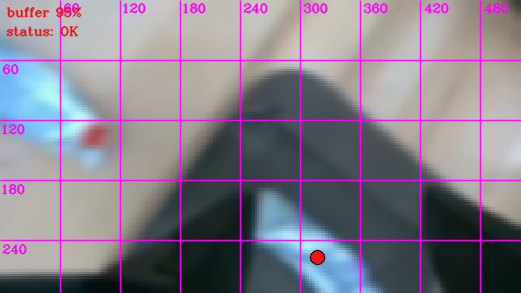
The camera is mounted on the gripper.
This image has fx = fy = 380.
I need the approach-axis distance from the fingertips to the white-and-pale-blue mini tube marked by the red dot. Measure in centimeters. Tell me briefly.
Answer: Something like 7.9 centimeters.
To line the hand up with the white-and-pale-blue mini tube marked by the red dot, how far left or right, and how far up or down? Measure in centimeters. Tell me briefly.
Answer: About 0.2 centimeters left and 8.3 centimeters down.
